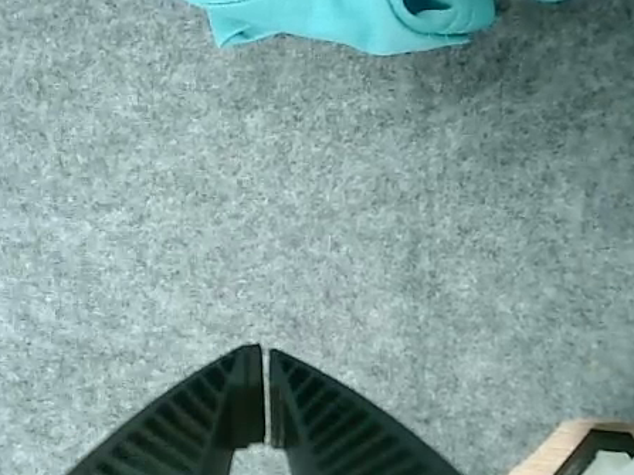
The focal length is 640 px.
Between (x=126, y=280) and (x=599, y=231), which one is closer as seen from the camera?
(x=599, y=231)

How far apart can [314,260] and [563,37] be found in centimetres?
10.9

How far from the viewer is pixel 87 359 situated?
26.1cm

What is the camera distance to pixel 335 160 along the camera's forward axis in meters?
0.226

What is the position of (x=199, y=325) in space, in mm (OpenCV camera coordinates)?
(-46, 34, 248)

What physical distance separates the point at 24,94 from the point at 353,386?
6.59 inches

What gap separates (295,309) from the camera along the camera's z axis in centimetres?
23.9

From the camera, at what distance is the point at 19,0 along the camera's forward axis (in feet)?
0.780

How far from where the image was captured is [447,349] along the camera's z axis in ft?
0.755

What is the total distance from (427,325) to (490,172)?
5.8 centimetres

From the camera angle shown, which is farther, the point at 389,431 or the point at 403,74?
the point at 403,74

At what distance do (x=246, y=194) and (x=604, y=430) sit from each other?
0.503 ft

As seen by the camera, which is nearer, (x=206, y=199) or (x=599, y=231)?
(x=599, y=231)

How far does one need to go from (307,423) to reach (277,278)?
133 millimetres

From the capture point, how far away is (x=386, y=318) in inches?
9.17

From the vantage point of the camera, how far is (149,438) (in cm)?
10.0

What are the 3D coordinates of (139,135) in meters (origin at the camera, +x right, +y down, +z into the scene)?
(-0.066, -0.038, 0.238)

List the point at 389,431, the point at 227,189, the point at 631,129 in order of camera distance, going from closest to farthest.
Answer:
the point at 389,431
the point at 631,129
the point at 227,189

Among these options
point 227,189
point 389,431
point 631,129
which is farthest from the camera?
point 227,189

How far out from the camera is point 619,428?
229mm

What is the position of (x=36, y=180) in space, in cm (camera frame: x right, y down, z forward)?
(-11.0, -2.2, 25.0)

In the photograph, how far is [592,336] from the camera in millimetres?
218

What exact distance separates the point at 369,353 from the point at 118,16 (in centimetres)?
15.3
